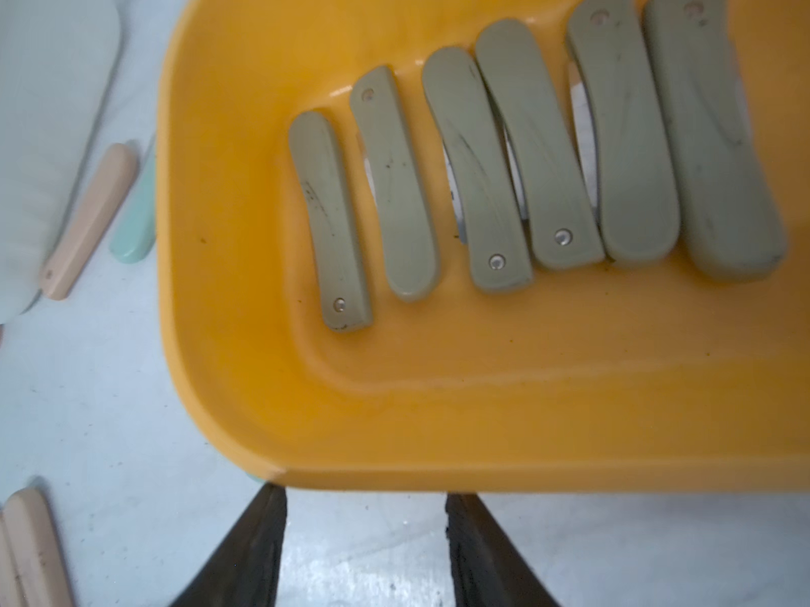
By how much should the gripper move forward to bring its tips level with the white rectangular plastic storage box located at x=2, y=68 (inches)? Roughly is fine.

5in

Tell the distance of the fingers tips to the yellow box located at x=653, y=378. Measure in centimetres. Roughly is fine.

10cm

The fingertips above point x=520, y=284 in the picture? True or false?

false

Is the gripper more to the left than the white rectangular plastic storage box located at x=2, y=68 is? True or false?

false

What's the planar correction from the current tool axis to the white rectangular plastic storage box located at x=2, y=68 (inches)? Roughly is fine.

7in to the left and 4in up

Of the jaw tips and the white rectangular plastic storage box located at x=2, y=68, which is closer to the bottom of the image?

the jaw tips

